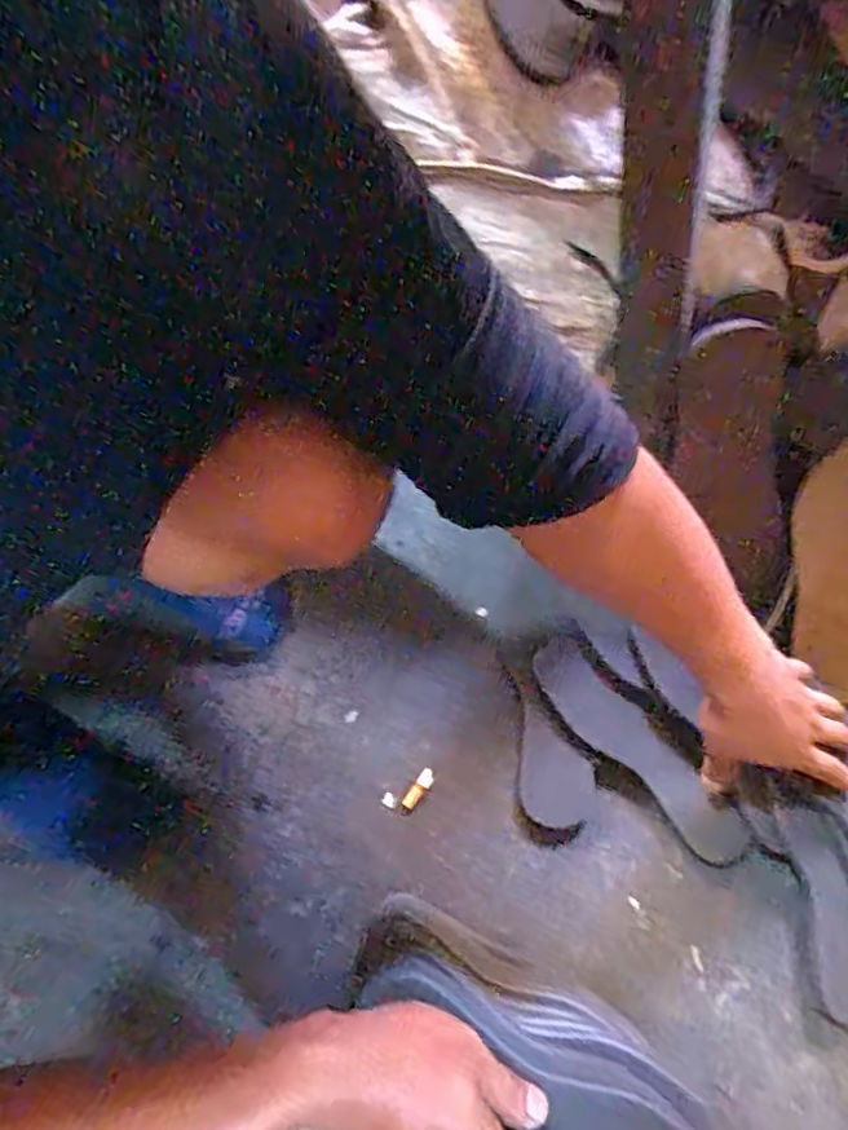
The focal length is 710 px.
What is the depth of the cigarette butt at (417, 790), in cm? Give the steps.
Edges: (432, 771), (402, 810)
Physical span ≈ 4.5 cm
Span in pixels = √((432 − 402)² + (810 − 771)²) = 49 px
Depth = focal length × physical span ÷ span in pixels = 710 × 4.5 ÷ 49 = 65.2 cm
